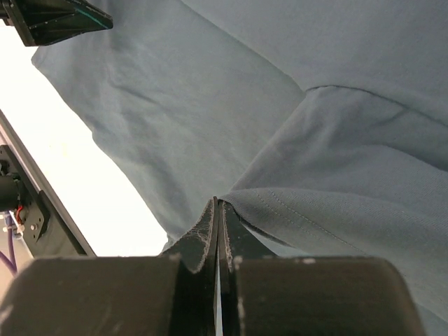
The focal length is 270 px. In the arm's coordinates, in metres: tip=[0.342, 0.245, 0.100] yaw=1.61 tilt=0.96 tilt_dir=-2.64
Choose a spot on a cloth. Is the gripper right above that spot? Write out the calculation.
Cloth: at (309, 103)
Where the gripper would land: (277, 190)
Error right in the picture ≈ 0.029 m
Error up in the picture ≈ 0.065 m
Picture right, in the arm's axes = (cos(yaw), sin(yaw)) = (cos(1.61), sin(1.61)) = (-0.039, 0.999)
Picture up, in the arm's axes = (-sin(yaw), cos(yaw)) = (-0.999, -0.039)
Move = error right × picture right + error up × picture up = 0.029 × (-0.039, 0.999) + 0.065 × (-0.999, -0.039) = (-0.066, 0.026) m
Target = tip + move = (0.342, 0.245) + (-0.066, 0.026) = (0.276, 0.271) m
Distance to move = √((-0.066)² + 0.026²) = 0.071 m
Lined up (within 0.02 m)? 0.071 ≥ 0.02, so no
